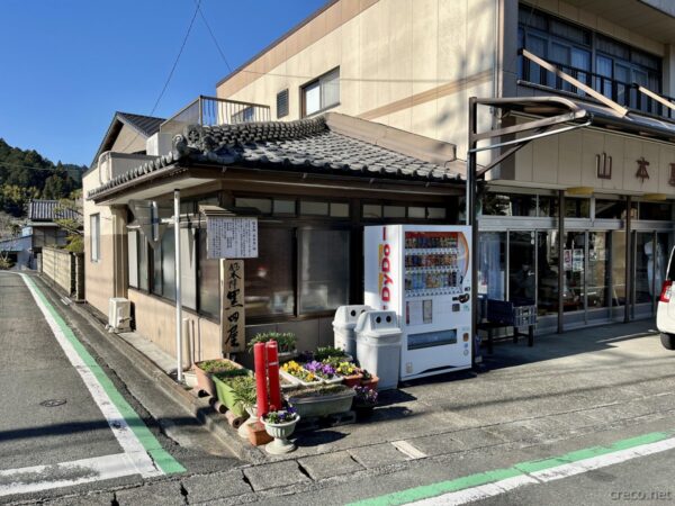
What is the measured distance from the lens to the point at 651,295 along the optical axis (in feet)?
44.6

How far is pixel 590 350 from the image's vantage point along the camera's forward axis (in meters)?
9.27

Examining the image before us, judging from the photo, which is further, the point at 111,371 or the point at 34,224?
the point at 34,224

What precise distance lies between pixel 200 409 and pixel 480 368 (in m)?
4.42

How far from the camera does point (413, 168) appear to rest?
8477 mm

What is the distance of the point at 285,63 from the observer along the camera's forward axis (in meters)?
15.3

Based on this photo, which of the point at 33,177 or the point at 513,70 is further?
the point at 33,177

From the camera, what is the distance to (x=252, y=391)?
5422mm

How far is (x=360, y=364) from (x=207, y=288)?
268cm

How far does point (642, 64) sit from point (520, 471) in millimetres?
11815

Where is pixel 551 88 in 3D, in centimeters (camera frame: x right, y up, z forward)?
(427, 328, 979)

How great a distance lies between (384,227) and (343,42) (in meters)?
7.45

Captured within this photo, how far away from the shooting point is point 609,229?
477 inches

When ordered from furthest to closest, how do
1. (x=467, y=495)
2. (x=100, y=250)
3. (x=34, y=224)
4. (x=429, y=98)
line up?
(x=34, y=224)
(x=100, y=250)
(x=429, y=98)
(x=467, y=495)

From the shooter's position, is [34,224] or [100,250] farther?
[34,224]

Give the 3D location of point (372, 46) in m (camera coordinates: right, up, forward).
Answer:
(0.82, 4.80, 11.45)

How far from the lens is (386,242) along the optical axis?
709cm

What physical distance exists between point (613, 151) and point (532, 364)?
5687 mm

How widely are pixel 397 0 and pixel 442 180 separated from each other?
495cm

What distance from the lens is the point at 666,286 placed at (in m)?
9.05

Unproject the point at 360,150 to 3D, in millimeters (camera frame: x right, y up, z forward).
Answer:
(439, 1960, 9367)

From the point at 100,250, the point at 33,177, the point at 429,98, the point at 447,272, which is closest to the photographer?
the point at 447,272

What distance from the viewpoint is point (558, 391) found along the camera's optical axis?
6770 millimetres
